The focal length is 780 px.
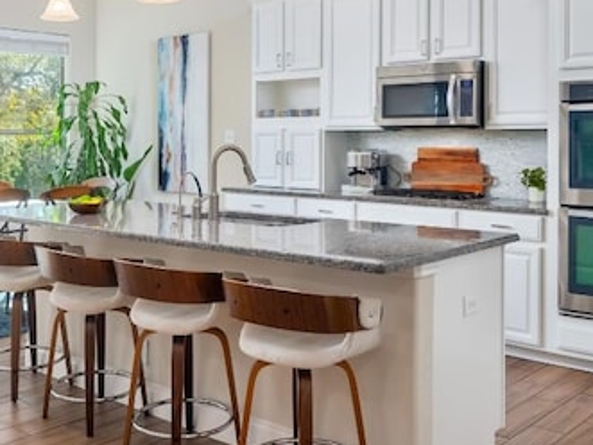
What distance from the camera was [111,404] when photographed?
12.6 feet

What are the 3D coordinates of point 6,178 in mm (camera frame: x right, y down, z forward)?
(-2875, -434, 7580)

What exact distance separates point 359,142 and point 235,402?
3.23 meters

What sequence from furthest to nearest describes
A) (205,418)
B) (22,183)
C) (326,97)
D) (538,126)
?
(22,183) → (326,97) → (538,126) → (205,418)

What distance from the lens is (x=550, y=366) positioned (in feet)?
15.3

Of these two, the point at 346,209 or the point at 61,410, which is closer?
the point at 61,410

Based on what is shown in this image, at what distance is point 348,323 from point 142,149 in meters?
5.69

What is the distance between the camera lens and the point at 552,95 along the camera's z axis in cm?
455

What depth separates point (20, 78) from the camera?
25.1 feet

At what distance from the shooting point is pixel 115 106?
315 inches

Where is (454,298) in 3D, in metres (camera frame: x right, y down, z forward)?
(0.58, 0.28, 2.95)

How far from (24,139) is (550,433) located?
231 inches

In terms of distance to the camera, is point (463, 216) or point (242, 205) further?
point (242, 205)

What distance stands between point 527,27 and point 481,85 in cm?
43

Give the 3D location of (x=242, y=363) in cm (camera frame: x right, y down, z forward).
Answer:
(-23, 60, 335)

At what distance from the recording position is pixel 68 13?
4.09m

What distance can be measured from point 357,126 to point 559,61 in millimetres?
1576

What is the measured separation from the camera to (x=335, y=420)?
3021 millimetres

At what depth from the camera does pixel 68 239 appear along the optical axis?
13.6 feet

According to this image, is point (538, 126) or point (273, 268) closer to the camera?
point (273, 268)

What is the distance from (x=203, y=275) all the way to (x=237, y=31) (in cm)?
440

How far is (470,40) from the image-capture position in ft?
16.4

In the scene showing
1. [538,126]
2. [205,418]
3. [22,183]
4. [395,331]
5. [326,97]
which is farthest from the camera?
[22,183]
